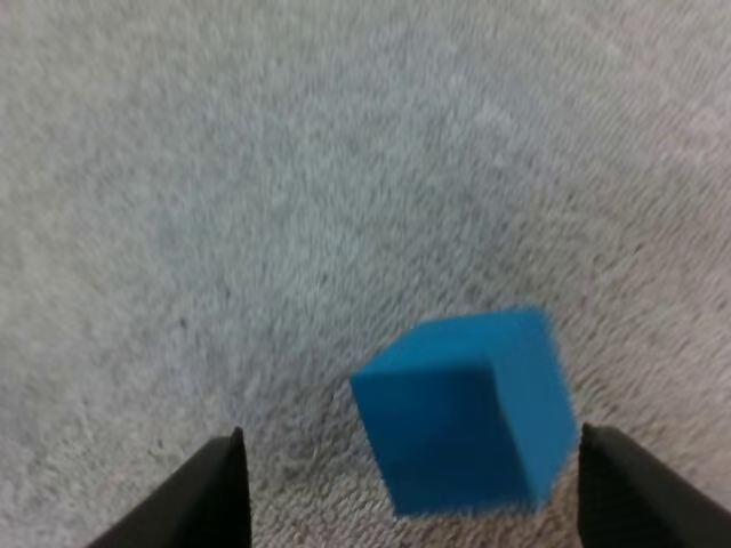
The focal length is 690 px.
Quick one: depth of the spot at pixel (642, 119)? 23.3 cm
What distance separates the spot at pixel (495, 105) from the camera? 23.1 cm
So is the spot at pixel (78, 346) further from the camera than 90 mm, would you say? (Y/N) Y
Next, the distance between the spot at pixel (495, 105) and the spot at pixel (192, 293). 11.5 cm
